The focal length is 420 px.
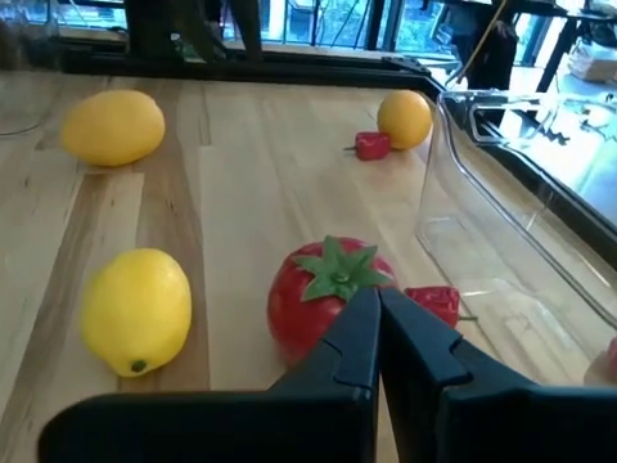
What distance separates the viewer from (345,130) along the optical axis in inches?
18.58

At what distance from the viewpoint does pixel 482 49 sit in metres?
2.622

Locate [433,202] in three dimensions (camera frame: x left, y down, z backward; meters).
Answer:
(-0.115, -0.026, -0.372)

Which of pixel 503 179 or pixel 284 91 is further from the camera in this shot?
pixel 284 91

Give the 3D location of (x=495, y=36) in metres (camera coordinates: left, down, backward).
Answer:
(-1.194, -1.243, -2.560)

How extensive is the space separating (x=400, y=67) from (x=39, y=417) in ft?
1.975

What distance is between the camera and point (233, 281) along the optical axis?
274 mm

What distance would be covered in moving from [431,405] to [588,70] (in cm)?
473.7

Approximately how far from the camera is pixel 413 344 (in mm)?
71

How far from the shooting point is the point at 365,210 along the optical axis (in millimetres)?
353

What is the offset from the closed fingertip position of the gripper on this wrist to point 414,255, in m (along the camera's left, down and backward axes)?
(-0.061, -0.001, -0.205)

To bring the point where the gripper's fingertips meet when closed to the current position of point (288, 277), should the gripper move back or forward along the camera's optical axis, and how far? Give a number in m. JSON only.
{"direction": "forward", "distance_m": 0.098}

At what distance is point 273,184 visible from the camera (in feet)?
1.211

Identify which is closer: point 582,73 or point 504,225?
point 504,225

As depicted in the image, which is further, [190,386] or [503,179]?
[503,179]

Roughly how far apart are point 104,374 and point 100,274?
5.0 cm

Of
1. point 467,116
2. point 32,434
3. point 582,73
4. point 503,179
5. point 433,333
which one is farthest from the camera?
point 582,73

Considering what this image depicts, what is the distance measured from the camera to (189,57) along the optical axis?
54.1 centimetres

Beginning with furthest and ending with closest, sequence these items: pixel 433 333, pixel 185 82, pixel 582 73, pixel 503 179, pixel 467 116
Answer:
pixel 582 73 → pixel 185 82 → pixel 503 179 → pixel 467 116 → pixel 433 333

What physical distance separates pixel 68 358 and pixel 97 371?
1.7cm

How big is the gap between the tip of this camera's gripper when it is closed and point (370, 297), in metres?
0.015

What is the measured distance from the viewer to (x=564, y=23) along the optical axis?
8.686 feet

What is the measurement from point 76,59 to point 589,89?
14.194ft

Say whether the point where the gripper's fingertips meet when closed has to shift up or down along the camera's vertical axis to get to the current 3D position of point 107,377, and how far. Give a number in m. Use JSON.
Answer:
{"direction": "down", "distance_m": 0.053}

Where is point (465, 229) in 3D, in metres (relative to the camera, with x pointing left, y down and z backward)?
(-0.135, -0.002, -0.346)

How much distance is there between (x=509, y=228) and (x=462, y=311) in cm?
12.6

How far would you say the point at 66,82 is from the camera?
1.601ft
